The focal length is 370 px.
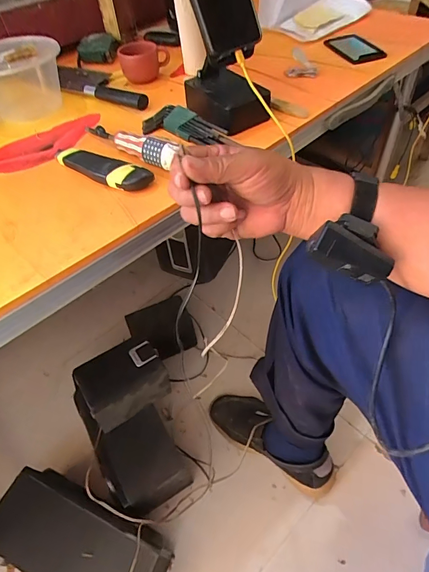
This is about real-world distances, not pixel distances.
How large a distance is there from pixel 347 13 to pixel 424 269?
605mm

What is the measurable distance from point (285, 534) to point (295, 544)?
28 millimetres

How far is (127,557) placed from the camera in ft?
1.782

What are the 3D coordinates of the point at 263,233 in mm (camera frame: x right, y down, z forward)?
(48, -52, 360)

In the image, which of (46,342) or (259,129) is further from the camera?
(46,342)

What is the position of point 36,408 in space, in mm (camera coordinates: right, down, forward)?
(-392, 271, 808)

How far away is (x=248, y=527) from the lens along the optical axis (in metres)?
0.678

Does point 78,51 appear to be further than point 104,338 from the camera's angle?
No

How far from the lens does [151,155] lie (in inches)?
17.26

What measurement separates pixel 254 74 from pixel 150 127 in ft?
0.764

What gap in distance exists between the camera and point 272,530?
671mm

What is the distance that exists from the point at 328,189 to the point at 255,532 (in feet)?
2.096

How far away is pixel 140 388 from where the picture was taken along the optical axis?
0.629 m

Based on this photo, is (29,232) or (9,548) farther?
(9,548)

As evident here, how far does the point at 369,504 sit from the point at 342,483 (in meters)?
0.055

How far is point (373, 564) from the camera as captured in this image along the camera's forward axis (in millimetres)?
625

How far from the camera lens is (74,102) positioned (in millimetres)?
592

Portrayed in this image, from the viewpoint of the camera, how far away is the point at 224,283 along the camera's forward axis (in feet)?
3.073

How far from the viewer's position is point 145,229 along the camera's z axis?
1.309ft

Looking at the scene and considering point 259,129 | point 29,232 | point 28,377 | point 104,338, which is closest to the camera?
point 29,232

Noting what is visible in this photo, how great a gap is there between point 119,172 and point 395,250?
304mm

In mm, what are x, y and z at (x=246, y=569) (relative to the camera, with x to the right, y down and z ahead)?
(56, 496, 640)

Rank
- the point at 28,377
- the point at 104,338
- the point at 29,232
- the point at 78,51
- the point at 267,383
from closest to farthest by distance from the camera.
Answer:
the point at 29,232 < the point at 267,383 < the point at 78,51 < the point at 28,377 < the point at 104,338
